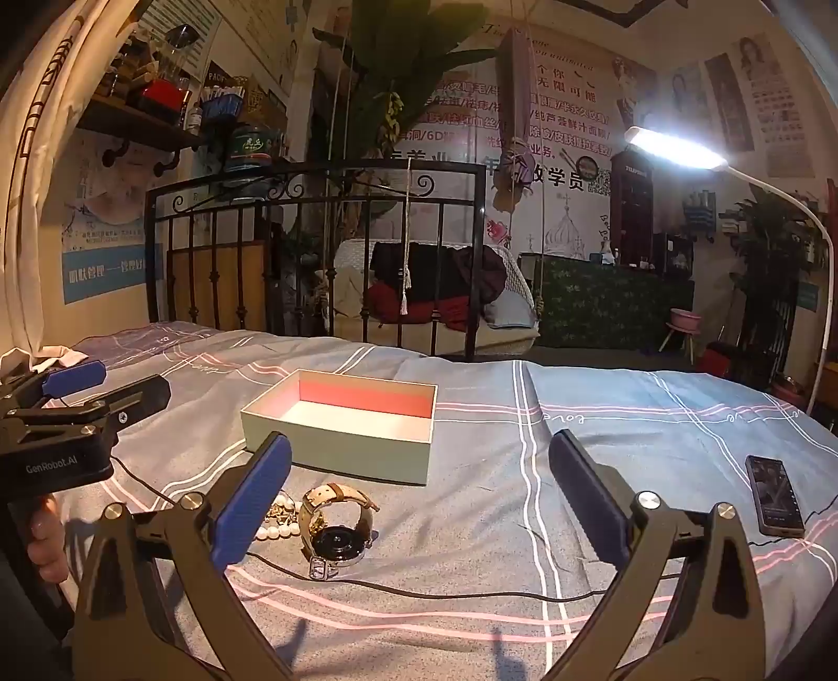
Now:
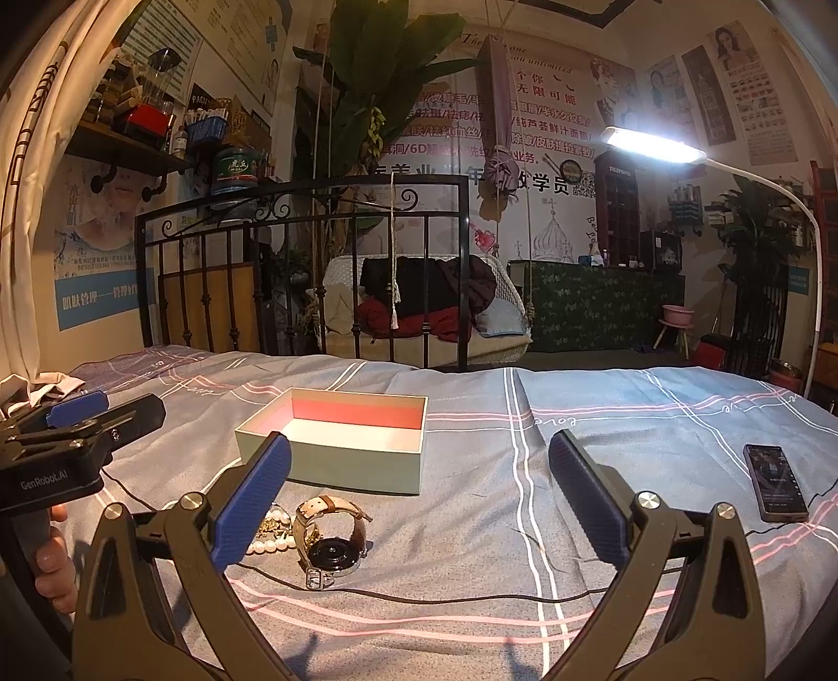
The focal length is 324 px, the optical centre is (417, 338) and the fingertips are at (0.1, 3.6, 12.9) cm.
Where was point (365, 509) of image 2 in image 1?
[372, 498]
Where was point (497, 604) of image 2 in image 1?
[503, 601]
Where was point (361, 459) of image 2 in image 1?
[369, 446]
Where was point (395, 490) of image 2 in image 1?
[402, 479]
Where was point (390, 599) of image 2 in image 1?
[396, 592]
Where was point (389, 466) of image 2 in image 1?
[397, 454]
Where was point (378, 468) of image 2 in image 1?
[386, 456]
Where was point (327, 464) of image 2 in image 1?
[334, 450]
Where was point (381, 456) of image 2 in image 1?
[389, 443]
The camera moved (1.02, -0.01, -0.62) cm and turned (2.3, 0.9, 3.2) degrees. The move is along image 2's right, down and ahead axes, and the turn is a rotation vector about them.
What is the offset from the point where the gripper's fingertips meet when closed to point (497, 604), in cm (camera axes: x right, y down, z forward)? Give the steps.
Same point in image 1: (503, 601)
Lens distortion: too large to triangulate
Depth: about 14.4 cm
Right of the camera: about 4.9 cm
Down from the camera: about 16.3 cm
Offset = (right, down, depth) - fingertips = (4.9, 16.3, 14.4) - (0.1, 3.6, 12.9) = (4.8, 12.7, 1.5) cm
Between the fingers? no
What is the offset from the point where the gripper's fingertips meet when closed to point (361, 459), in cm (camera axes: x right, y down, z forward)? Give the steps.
Same point in image 1: (369, 446)
Lens distortion: small
Corrected for the turn = (369, 446) rotated by (-2.3, -0.9, -3.2) degrees = (370, 464)
Disparity in x = 370 - 361 = 9 px, too small to triangulate
Depth: about 28.2 cm
Right of the camera: about -5.2 cm
Down from the camera: about 11.2 cm
Offset = (right, down, depth) - fingertips = (-5.2, 11.2, 28.2) - (0.1, 3.6, 12.9) = (-5.3, 7.6, 15.3) cm
Between the fingers? no
